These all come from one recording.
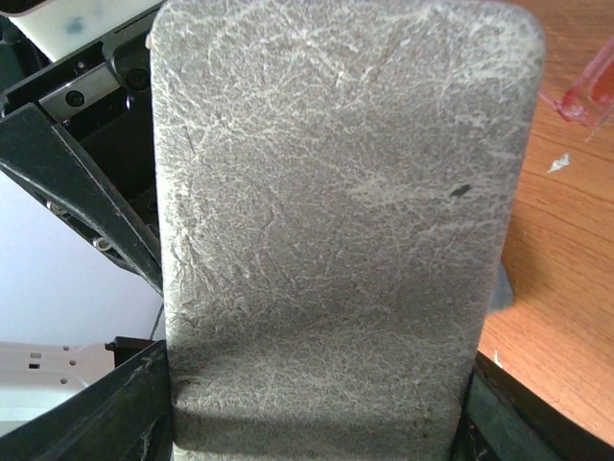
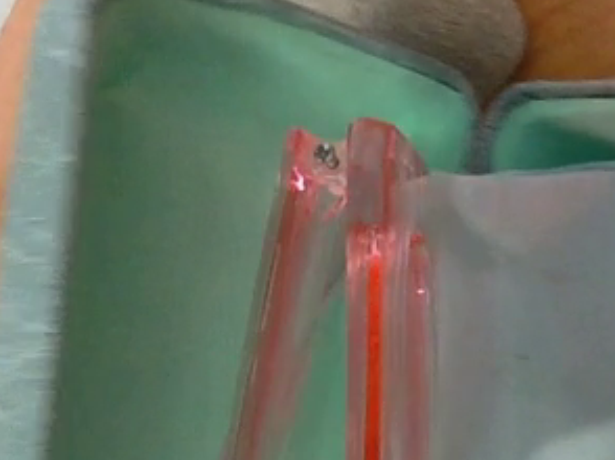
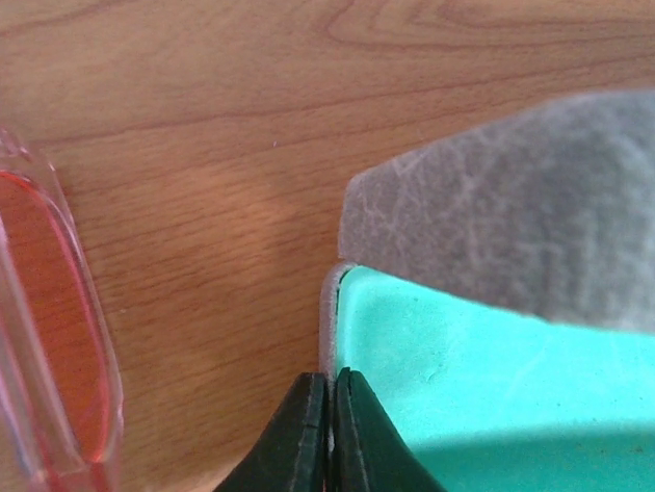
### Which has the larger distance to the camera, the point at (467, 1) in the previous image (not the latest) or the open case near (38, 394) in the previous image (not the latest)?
the point at (467, 1) in the previous image (not the latest)

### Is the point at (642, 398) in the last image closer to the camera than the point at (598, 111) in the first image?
yes

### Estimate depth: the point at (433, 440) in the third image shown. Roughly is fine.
106 mm

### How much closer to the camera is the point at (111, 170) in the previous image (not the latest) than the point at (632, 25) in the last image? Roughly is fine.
37 mm

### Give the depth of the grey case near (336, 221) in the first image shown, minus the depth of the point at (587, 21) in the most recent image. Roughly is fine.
-54 mm

